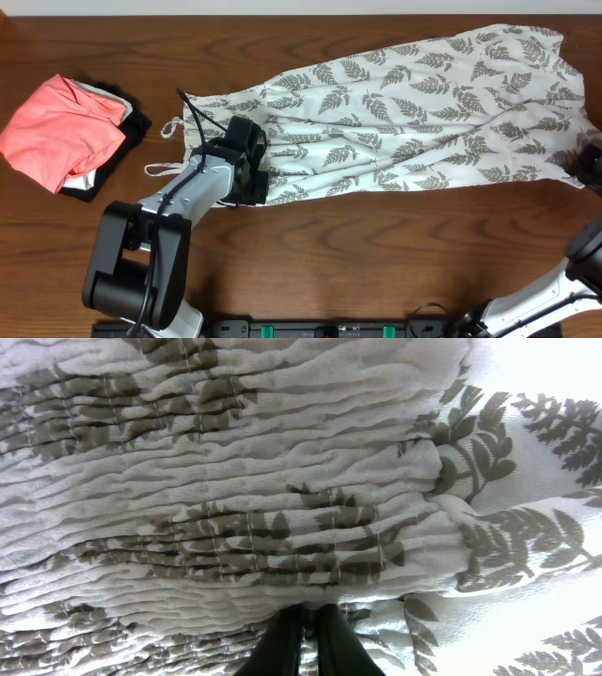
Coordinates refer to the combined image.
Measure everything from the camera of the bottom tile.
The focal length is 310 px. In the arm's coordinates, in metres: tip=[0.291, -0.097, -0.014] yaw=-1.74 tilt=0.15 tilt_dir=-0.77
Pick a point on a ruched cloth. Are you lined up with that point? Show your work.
Ruched cloth: at (235, 479)
Spot straight below the gripper: (300, 615)
Offset right in the image ≈ -0.017 m
Offset up in the image ≈ 0.045 m
Image right, in the arm's axes = (cos(yaw), sin(yaw)) = (cos(-1.74), sin(-1.74)) = (-0.168, -0.986)
Image up, in the arm's axes = (-sin(yaw), cos(yaw)) = (0.986, -0.168)
Move = offset right * image right + offset up * image up = -0.017 * (-0.168, -0.986) + 0.045 * (0.986, -0.168) = (0.047, 0.009) m
Target = tip + move = (0.291, -0.097) + (0.047, 0.009) = (0.338, -0.088) m
Distance to move = sqrt(0.047^2 + 0.009^2) = 0.048 m
Lined up (within 0.02 m)? 0.048 >= 0.02, so no
